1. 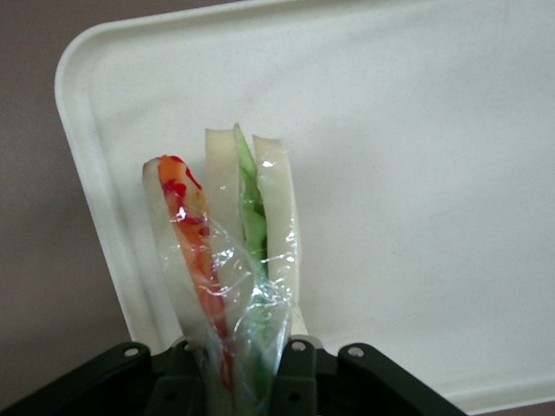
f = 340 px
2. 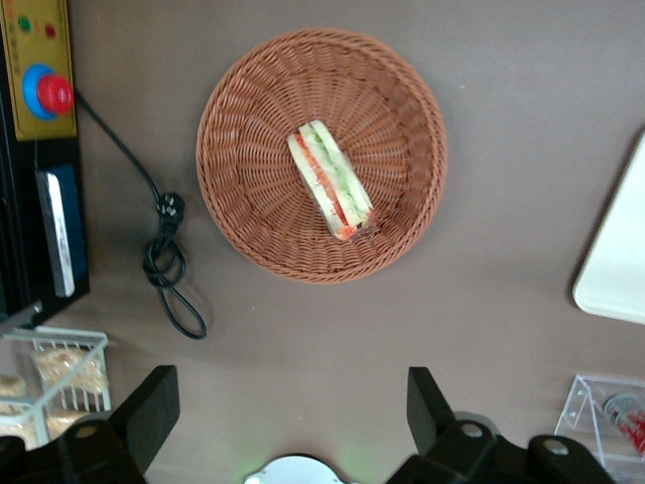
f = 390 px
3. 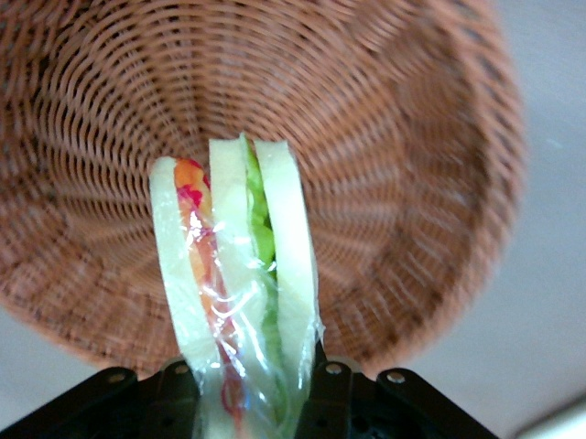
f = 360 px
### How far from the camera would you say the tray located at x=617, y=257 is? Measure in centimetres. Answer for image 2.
approx. 51.6 centimeters

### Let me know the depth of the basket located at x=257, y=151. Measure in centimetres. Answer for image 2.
approx. 49.4 centimeters

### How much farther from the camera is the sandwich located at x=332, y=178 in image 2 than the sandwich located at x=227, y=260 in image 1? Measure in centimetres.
31.2 centimeters

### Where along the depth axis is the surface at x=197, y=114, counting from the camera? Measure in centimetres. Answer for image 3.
approx. 18.9 centimeters

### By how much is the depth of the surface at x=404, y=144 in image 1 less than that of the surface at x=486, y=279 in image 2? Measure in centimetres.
35.6 centimeters

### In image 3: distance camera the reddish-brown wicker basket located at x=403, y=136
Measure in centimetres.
approx. 18.7 centimeters

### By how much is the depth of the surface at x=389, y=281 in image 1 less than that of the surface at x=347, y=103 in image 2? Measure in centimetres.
25.8 centimeters

